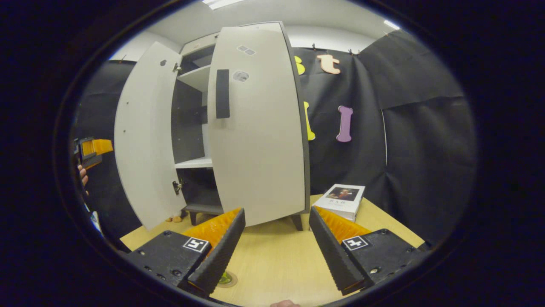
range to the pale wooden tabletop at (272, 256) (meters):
0.33
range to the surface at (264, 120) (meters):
0.34
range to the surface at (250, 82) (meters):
0.31
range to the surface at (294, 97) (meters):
0.36
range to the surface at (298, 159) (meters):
0.39
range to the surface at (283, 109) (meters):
0.35
